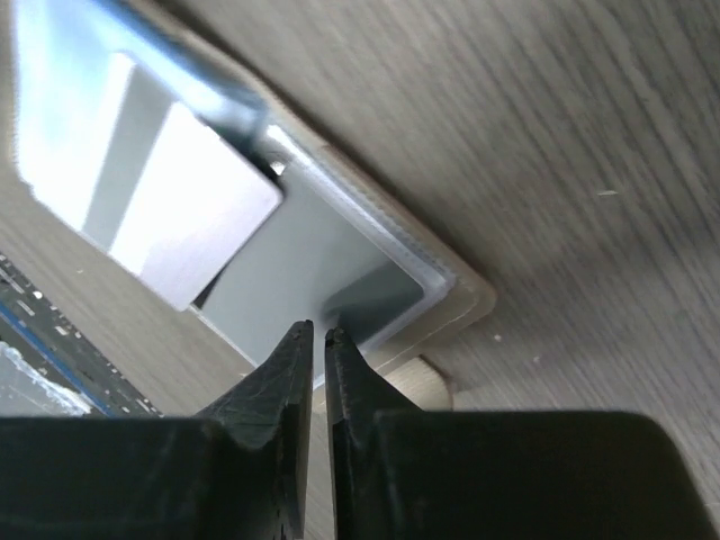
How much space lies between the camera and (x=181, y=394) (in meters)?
0.255

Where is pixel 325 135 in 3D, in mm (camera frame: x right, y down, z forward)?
(-9, -33, 121)

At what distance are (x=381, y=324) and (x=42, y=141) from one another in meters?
0.124

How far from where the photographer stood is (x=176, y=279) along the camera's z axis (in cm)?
16.9

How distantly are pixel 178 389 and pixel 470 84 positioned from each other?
219 millimetres

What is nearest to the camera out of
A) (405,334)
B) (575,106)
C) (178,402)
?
(575,106)

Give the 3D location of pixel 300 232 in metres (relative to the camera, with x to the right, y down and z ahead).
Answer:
(-0.016, -0.010, 0.134)

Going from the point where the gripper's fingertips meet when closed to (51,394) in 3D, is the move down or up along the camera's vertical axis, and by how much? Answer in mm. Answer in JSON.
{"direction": "down", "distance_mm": 74}

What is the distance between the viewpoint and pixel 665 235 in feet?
0.337

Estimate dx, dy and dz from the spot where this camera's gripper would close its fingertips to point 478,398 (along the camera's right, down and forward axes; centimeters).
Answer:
(5.0, 2.1, 0.8)

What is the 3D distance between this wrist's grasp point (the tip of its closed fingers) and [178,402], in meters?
0.153

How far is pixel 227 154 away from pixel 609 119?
8.5 cm

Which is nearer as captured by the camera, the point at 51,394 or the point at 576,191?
the point at 576,191

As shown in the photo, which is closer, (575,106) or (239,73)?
(575,106)

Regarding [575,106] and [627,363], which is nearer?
[575,106]

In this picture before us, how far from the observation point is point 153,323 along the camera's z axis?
0.724 feet

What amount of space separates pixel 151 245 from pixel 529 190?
12.0cm

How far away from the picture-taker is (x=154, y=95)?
119 mm

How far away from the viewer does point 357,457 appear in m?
0.045

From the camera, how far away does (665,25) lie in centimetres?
8.2

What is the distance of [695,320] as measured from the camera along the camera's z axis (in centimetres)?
11.1

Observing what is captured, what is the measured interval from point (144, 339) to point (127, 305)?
23 mm

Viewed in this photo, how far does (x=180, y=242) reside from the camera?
0.504 ft

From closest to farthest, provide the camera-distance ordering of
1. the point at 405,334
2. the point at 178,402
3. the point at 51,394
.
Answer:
the point at 405,334 → the point at 178,402 → the point at 51,394

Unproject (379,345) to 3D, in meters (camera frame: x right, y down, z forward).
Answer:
(0.006, 0.023, 0.151)

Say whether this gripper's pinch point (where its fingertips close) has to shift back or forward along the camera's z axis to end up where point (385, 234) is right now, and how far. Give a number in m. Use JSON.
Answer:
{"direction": "back", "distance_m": 0.025}

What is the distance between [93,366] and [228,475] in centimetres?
28.7
